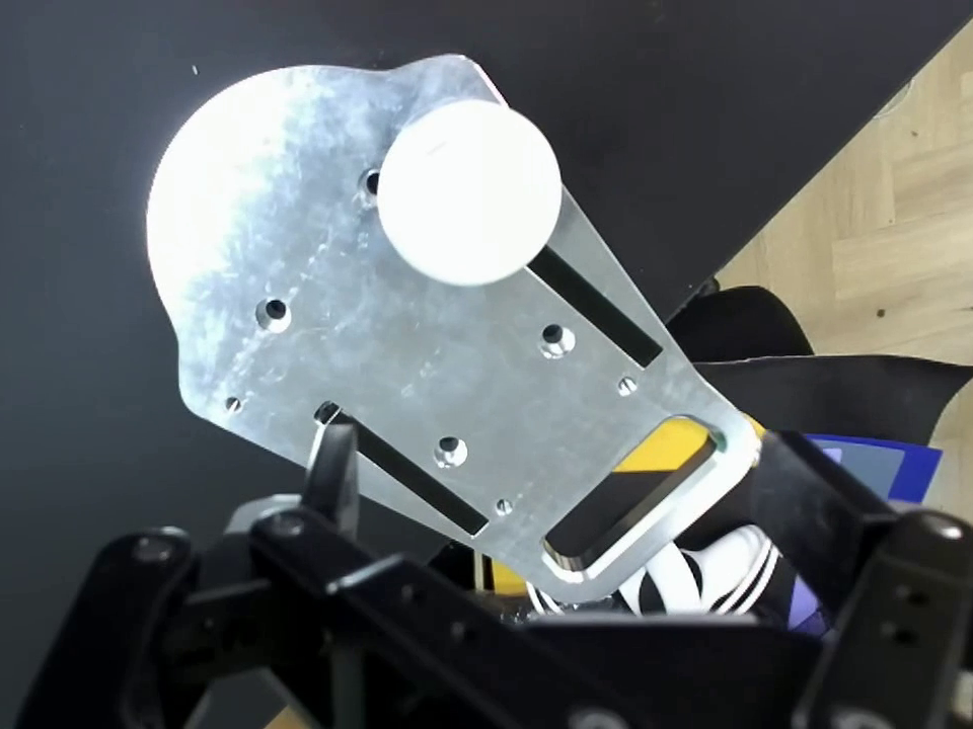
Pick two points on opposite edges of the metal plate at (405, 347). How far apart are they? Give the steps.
Physical size ≈ 28.7 cm
Opposite edges: (223, 91), (605, 595)
Size in the image = √((605 - 223)² + (595 - 91)²) = 632 px
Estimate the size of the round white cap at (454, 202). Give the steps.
Physical size ≈ 5.4 cm
Opposite edges: (391, 240), (549, 146)
Size in the image = √((549 - 391)² + (240 - 146)²) = 184 px
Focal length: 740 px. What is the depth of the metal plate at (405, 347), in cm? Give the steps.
Distance = focal length · physical size / size in the image = 740 · 28.7 / 632 = 33.6 cm
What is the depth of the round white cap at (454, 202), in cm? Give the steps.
Distance = focal length · physical size / size in the image = 740 · 5.4 / 184 = 21.7 cm
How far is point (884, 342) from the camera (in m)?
1.155
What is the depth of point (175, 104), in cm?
30.5
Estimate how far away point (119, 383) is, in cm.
34.9
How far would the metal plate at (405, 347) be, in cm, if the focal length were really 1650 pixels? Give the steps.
Distance = focal length · physical size / size in the image = 1650 · 28.7 / 632 = 74.9 cm
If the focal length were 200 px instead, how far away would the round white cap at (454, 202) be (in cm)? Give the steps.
Distance = focal length · physical size / size in the image = 200 · 5.4 / 184 = 5.9 cm
